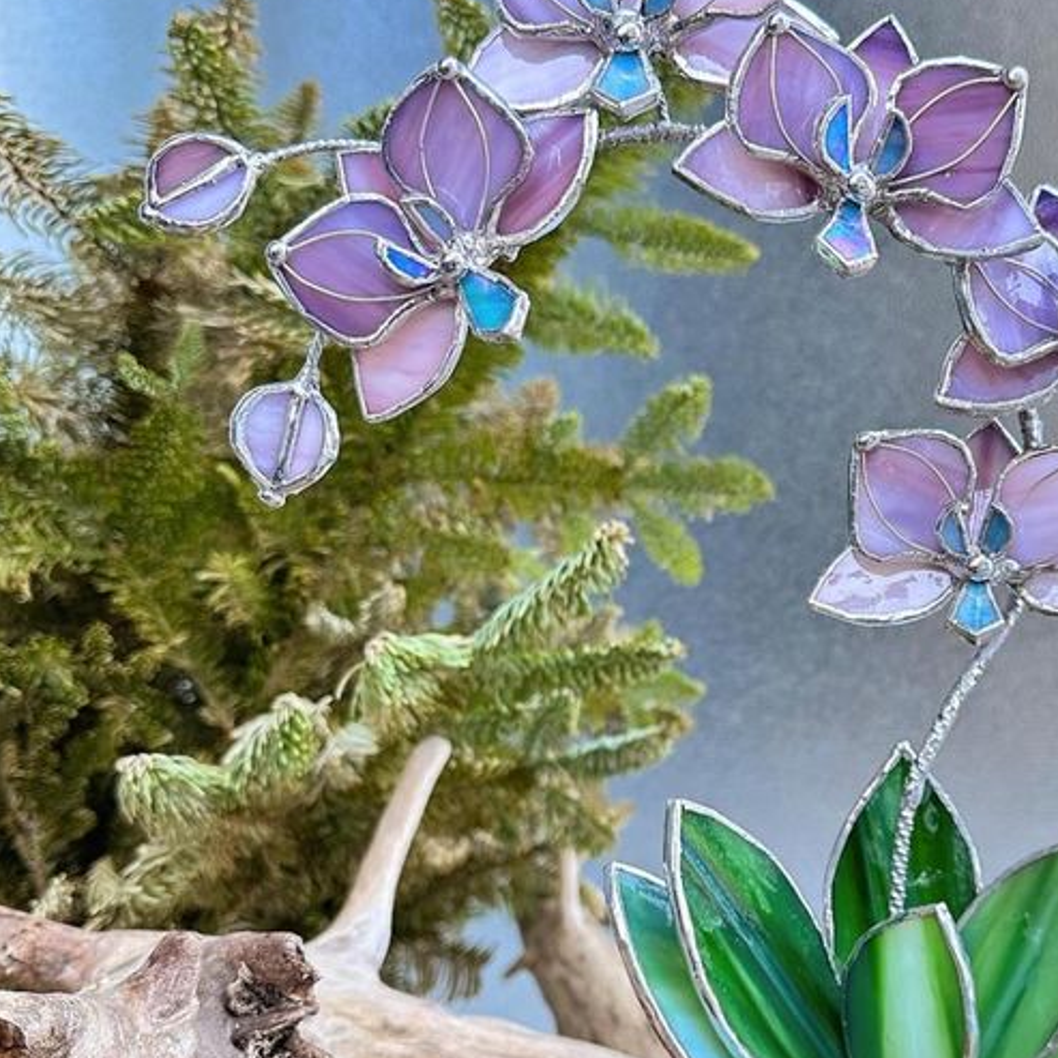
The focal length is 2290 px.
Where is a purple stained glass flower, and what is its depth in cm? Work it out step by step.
Location: (432, 232)
Opposite edges: (359, 400), (513, 116)
Apparent size = √((513 - 359)² + (400 - 116)²) = 323 px
Real size ≈ 6.7 cm
Depth = focal length × real size / apparent size = 2290 × 6.7 / 323 = 47.5 cm
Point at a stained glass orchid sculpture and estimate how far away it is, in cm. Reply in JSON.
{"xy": [928, 511], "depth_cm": 51.4}
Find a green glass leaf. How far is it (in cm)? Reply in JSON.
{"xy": [704, 1033], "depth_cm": 52.4}
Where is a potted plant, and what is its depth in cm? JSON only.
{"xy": [788, 1024], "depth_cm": 54.5}
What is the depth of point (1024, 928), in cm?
54.6
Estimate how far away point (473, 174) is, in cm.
46.6
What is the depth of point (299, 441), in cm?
48.1
